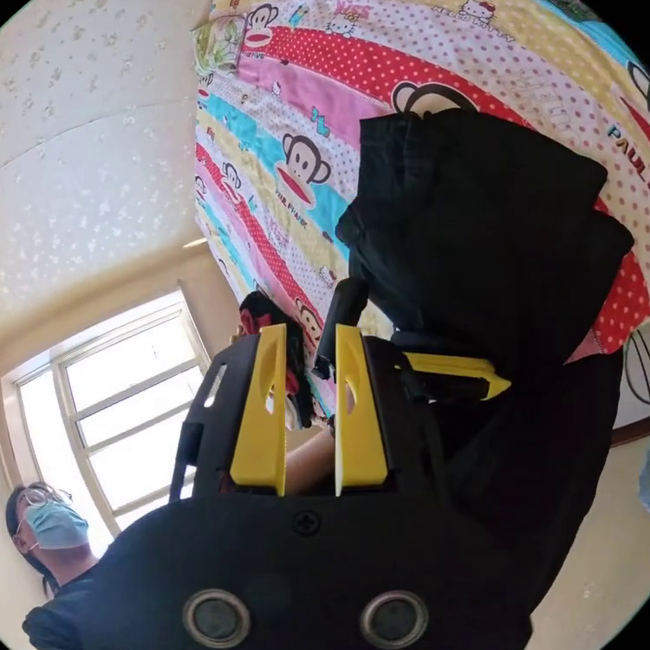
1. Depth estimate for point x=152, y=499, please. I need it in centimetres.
127.9cm
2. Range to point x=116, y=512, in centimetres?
109.5cm
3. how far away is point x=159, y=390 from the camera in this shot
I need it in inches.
65.8in
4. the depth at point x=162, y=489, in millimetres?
1352mm
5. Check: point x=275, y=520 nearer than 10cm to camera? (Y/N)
Y
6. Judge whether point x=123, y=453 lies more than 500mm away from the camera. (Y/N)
Y
